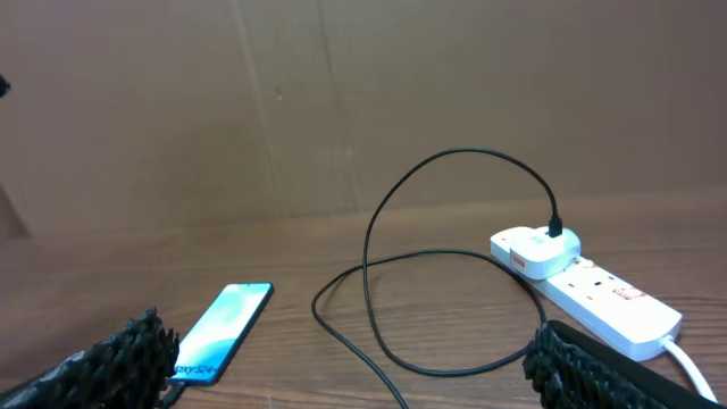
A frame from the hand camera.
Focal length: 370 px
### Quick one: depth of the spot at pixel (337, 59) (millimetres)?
584 mm

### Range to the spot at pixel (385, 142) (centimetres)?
62.4 cm

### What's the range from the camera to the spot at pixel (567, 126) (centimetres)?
55.8 cm

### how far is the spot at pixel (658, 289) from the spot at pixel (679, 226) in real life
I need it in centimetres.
14.4 cm

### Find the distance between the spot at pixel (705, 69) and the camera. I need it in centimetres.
49.4 cm

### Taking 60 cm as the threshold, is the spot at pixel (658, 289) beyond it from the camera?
no

